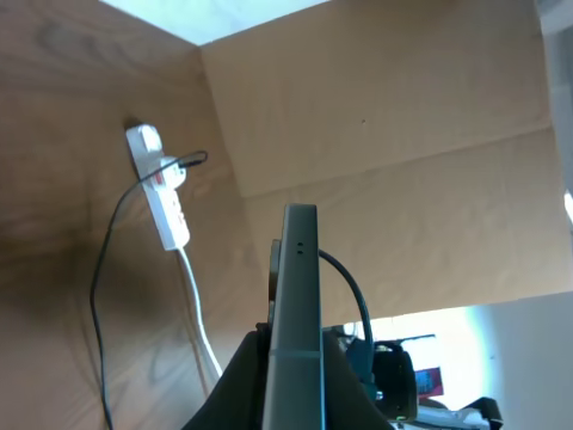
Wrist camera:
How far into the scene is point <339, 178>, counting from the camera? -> The camera is 98.5 centimeters from point <339, 178>.
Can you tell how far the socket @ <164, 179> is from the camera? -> 59.9 centimeters or so.
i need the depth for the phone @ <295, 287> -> Close to 9.2 centimeters.
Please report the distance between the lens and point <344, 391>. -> Approximately 6.5 centimeters.
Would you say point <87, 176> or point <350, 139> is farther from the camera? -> I'd go with point <350, 139>.
